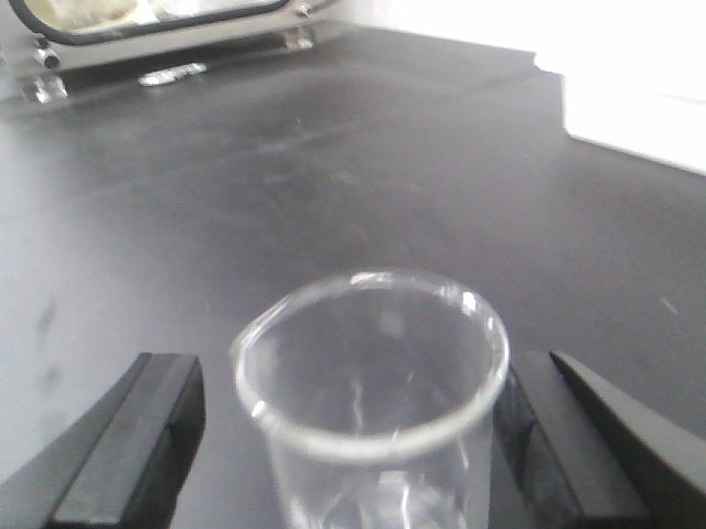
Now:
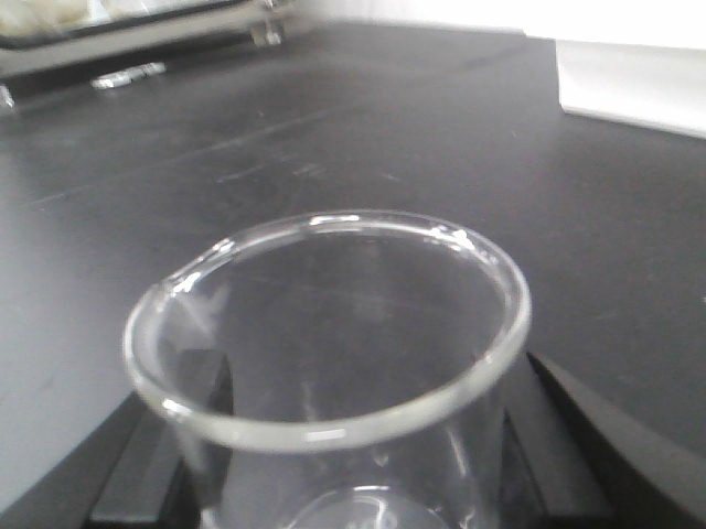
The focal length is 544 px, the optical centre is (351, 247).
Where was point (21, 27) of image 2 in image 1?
[76, 24]
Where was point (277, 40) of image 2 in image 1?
[308, 44]
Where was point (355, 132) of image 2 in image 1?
[384, 144]
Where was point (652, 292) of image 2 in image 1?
[625, 297]
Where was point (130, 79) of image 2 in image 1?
[174, 78]
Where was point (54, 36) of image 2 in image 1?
[108, 35]
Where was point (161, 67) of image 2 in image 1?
[202, 68]
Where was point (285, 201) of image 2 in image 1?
[324, 203]
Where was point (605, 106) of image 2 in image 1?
[604, 136]
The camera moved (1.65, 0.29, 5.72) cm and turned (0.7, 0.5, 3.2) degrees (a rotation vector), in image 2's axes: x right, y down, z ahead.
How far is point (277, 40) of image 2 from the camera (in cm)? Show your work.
Same point in image 1: (308, 44)
Lens distortion: small
With the camera's turn undone = (308, 44) rotated by (-0.7, -0.5, -3.2) degrees = (292, 54)
Disparity in x = 292 - 277 = 15 px
Pixels from centre = 292 - 351 = -59 px
Depth = (focal length * move right - pixels from centre * move ahead) / disparity = (544 * 1.65 - (-59) * 5.72) / 15 = (897.6 - (-337.48)) / 15 = 1235.08 / 15 = 82.3 cm
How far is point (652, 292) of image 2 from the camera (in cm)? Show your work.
Same point in image 1: (625, 297)
Lens distortion: small
With the camera's turn undone = (625, 297) rotated by (-0.7, -0.5, -3.2) degrees = (622, 288)
Disparity in x = 622 - 652 = -30 px
Pixels from centre = 622 - 351 = 271 px
Depth = (focal length * move right - pixels from centre * move ahead) / disparity = (544 * 1.65 - 271 * 5.72) / (-30) = (897.6 - 1550.12) / (-30) = -652.52 / (-30) = 21.8 cm
